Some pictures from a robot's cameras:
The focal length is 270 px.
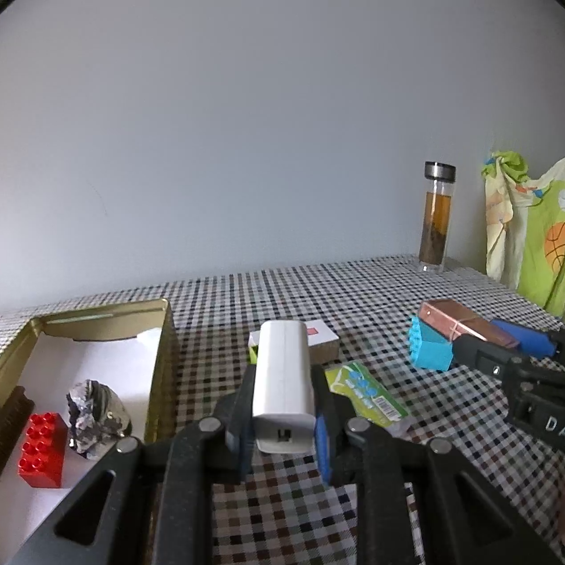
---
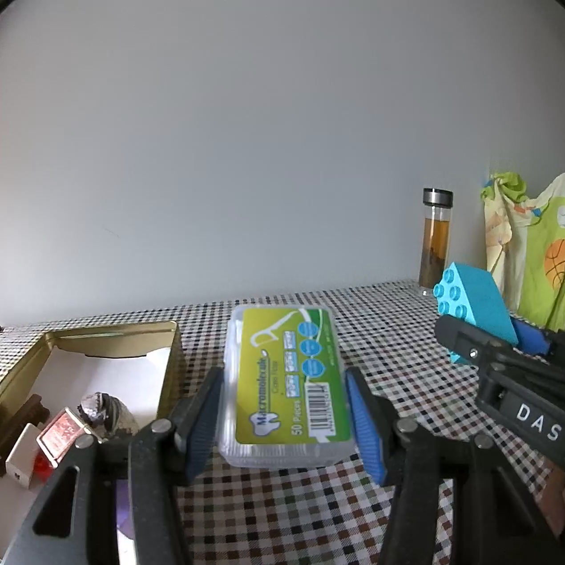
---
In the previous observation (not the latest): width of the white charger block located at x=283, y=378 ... 0.02 m
